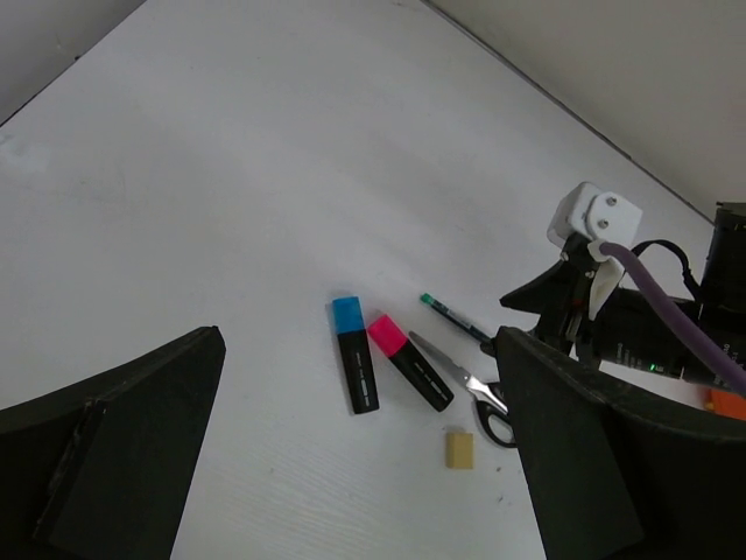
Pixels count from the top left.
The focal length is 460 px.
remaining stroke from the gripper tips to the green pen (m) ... 0.199
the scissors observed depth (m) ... 0.456
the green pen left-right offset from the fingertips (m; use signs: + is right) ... +0.057
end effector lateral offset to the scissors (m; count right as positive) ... +0.118
